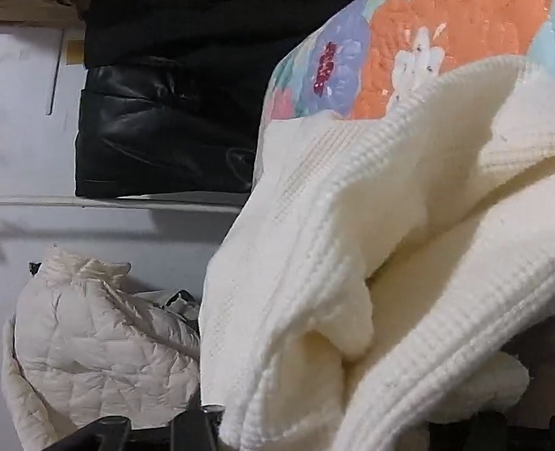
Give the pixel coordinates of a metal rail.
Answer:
(84, 201)

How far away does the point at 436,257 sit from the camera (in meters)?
0.090

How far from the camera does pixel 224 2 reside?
2.987 feet

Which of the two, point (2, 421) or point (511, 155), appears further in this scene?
point (2, 421)

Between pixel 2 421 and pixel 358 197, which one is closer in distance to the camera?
pixel 358 197

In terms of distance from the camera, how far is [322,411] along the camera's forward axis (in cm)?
8.4

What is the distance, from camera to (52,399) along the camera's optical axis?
3.098 ft

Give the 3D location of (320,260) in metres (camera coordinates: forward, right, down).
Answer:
(0.084, 0.008, 0.006)

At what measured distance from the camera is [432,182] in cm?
9.1

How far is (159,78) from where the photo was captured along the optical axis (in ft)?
3.155

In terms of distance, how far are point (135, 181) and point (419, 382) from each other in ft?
3.295

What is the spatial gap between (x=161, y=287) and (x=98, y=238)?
0.242m

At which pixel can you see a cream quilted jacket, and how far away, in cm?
(96, 347), 89.9 cm

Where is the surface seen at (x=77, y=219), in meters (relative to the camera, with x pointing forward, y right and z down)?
(1.262, -0.596, -0.034)

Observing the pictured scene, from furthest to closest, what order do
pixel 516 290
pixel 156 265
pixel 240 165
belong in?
pixel 156 265, pixel 240 165, pixel 516 290

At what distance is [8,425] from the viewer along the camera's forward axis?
1.293m

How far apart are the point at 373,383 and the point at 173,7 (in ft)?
3.372

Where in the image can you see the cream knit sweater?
[403,255]

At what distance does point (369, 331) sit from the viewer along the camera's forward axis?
0.286 ft

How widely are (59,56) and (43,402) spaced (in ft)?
3.136
